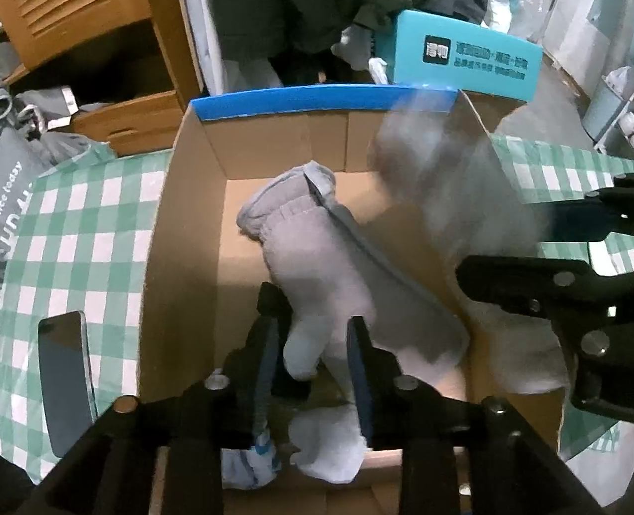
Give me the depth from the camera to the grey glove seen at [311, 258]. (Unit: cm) 22.1 cm.
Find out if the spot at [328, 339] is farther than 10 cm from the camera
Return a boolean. True
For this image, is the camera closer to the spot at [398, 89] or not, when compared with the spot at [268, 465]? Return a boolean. False
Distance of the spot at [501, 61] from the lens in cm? 40.9 cm.
